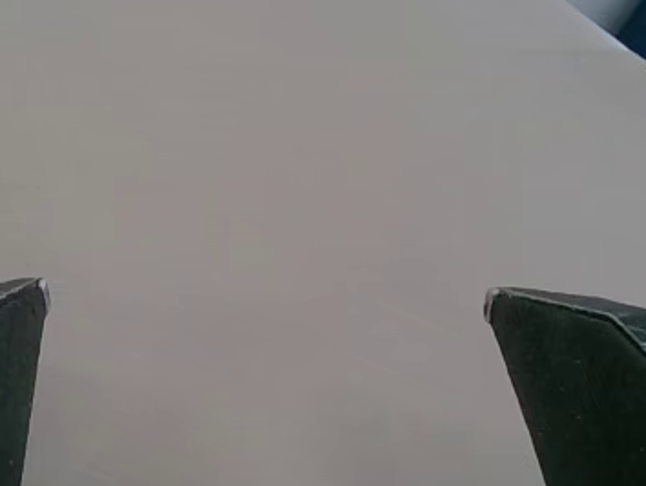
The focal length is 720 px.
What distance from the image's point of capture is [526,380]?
0.319ft

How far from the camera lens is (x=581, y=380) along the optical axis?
0.08 metres

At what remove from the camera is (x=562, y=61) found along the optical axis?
1.258 ft

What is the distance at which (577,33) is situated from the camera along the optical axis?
43.0cm

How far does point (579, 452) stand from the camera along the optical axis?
85 mm

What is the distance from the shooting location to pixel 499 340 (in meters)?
0.11

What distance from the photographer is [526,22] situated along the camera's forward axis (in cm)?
41.2
